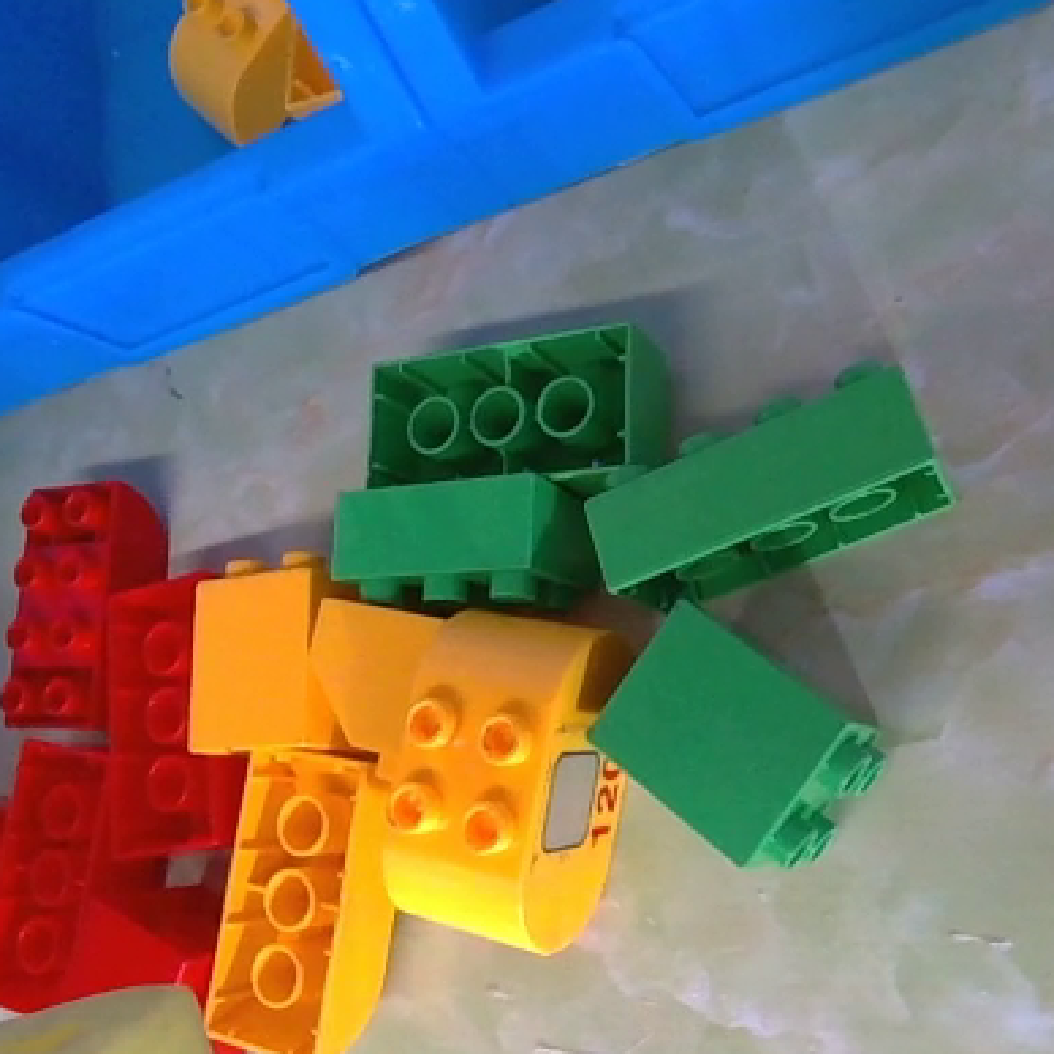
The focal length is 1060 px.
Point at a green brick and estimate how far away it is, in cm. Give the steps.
Location: (501, 536)
Endpoints: (465, 479), (465, 604)
Span in the image = 604 - 479 = 125 px
Real span ≈ 2.5 cm
Distance from the camera = focal length × real span / span in the image = 1060 × 2.5 / 125 = 21.2 cm
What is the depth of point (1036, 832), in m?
0.193
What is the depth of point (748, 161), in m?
0.235
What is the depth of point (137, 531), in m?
0.274
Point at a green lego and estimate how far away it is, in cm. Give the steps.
Location: (723, 734)
Endpoints: (687, 819), (787, 677)
Span in the image = √((787 - 687)² + (819 - 677)²) = 174 px
Real span ≈ 3.0 cm
Distance from the camera = focal length × real span / span in the image = 1060 × 3.0 / 174 = 18.3 cm
